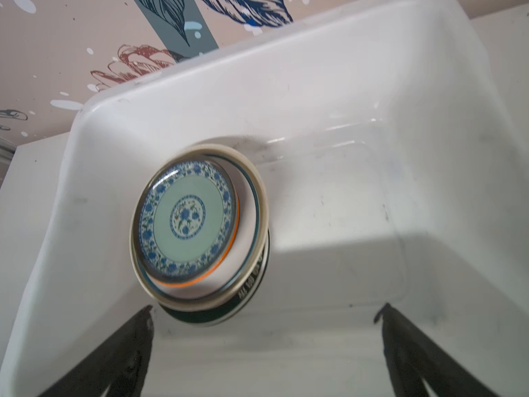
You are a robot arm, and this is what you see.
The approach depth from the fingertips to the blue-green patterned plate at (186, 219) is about 19.0 cm.
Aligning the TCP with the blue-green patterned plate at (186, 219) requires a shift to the left.
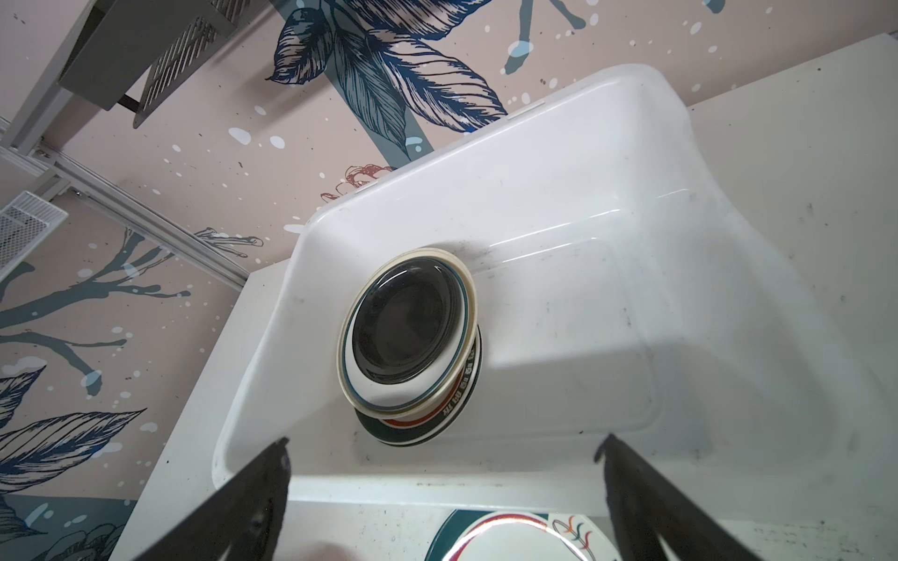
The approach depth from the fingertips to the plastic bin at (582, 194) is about 30.2 cm.
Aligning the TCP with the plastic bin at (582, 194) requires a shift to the right.
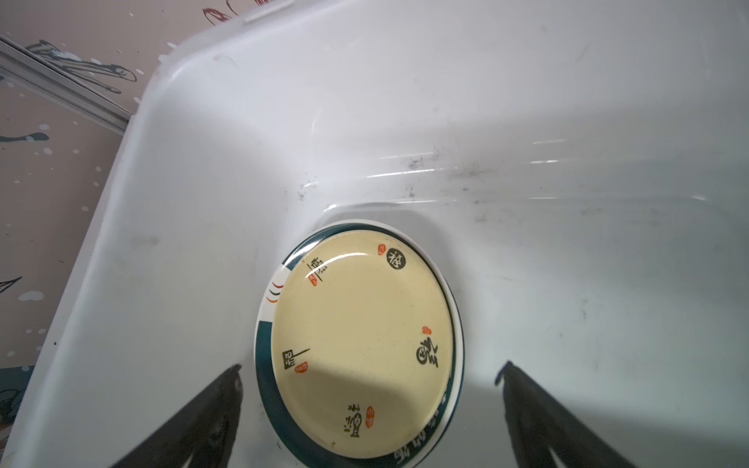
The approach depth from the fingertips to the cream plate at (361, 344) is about 8.9 cm.
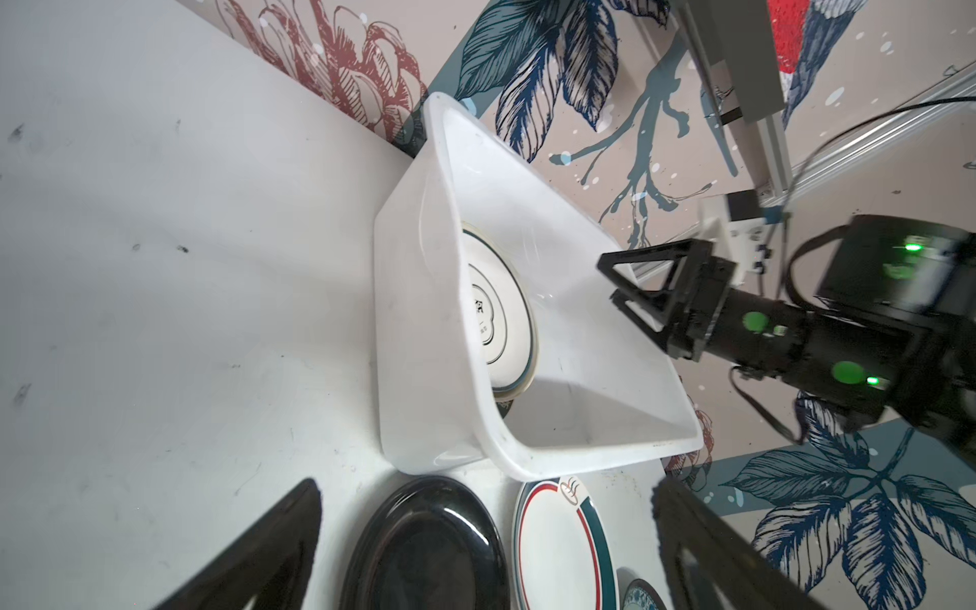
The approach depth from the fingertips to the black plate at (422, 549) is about 9.5 cm.
